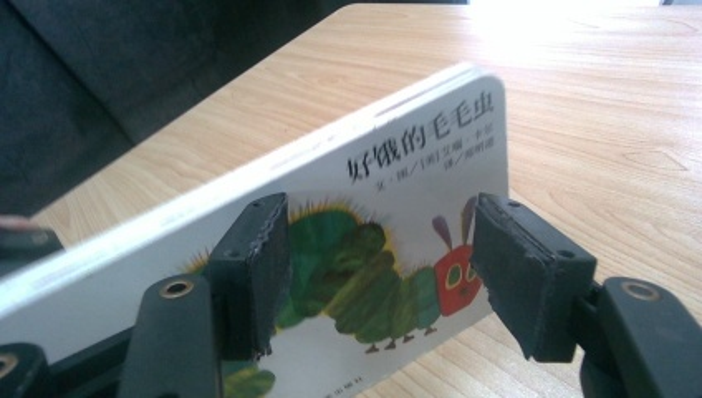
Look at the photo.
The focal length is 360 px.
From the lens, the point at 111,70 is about 37.6 inches away.
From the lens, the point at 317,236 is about 4.7 inches away.
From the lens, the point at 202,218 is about 3.4 inches away.
